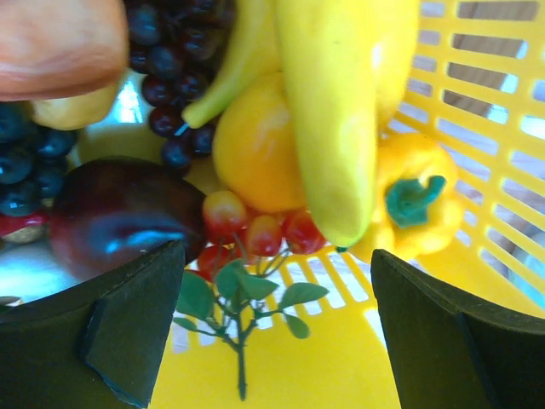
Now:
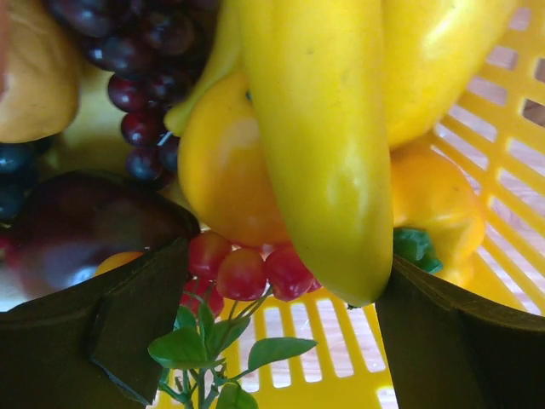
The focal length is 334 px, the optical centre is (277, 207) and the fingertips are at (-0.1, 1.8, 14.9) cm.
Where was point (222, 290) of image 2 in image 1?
[248, 249]
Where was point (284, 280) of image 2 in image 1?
[298, 238]
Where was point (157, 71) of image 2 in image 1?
[185, 73]
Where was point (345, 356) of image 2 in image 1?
[336, 293]
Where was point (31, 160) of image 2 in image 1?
[71, 147]
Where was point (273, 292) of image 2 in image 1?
[289, 248]
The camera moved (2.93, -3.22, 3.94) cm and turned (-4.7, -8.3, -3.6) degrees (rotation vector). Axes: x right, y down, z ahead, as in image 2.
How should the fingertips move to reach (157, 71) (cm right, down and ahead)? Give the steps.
In image 1: (185, 73)
Lens distortion: small
With the camera's turn undone = (185, 73) rotated by (4.7, 8.3, 3.6) degrees = (242, 40)
Parallax in x = 242 − 157 = 85 px
Pixels from centre = 242 − 277 = -35 px
Depth = (focal length × move right − pixels from centre × move ahead) ÷ parallax = (334 × 2.93 − (-35) × 3.94) ÷ 85 = (978.62 − (-137.9)) ÷ 85 = 1116.52 ÷ 85 = 13.1 cm
Right of the camera = (x − centre x) × depth ÷ focal length = (157 − 277) × 13.1 ÷ 334 = -4.7 cm
Down from the camera = (y − centre y) × depth ÷ focal length = (71 − 207) × 13.1 ÷ 334 = -5.3 cm
Offset = (right, down, depth) − fingertips = (-4.7, -5.3, 13.1) − (-0.1, 1.8, 14.9) = (-4.6, -7.1, -1.8) cm
Between the fingers? no
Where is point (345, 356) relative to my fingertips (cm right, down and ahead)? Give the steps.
In image 1: (336, 293)
Lens distortion: small
With the camera's turn undone = (336, 293) rotated by (4.7, 8.3, 3.6) degrees = (381, 272)
Parallax in y = 272 − 356 = -84 px
Pixels from centre = 272 − 207 = 65 px
Depth = (focal length × move down − pixels from centre × move ahead) ÷ parallax = (334 × (-3.22) − 65 × 3.94) ÷ (-84) = (-1075.48 − 256.1) ÷ (-84) = -1331.58 ÷ (-84) = 15.9 cm
Right of the camera = (x − centre x) × depth ÷ focal length = (345 − 277) × 15.9 ÷ 334 = 3.2 cm
Down from the camera = (y − centre y) × depth ÷ focal length = (356 − 207) × 15.9 ÷ 334 = 7.1 cm
Offset = (right, down, depth) − fingertips = (3.2, 7.1, 15.9) − (-0.1, 1.8, 14.9) = (3.3, 5.3, 1.0) cm
Between the fingers? no
